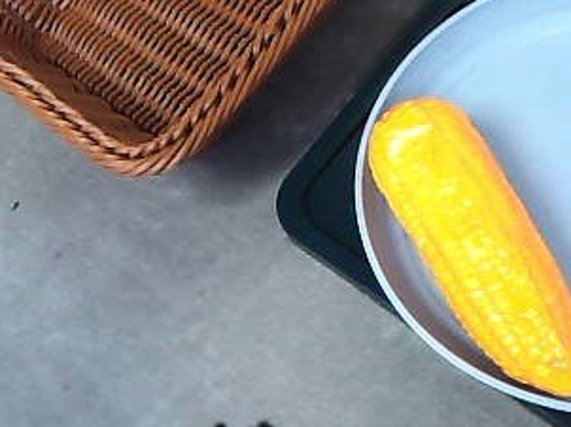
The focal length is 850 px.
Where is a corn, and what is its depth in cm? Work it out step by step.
Pixel: (443, 184)
Edges: (437, 278), (532, 222)
Span in the image = sqrt((532 - 437)**2 + (278 - 222)**2) = 110 px
Actual span ~ 4.1 cm
Distance from the camera = focal length * actual span / span in the image = 850 * 4.1 / 110 = 31.7 cm
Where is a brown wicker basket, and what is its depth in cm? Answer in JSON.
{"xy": [133, 29], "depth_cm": 46.7}
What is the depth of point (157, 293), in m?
0.41
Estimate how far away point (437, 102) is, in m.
0.35
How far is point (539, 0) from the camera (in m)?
0.38
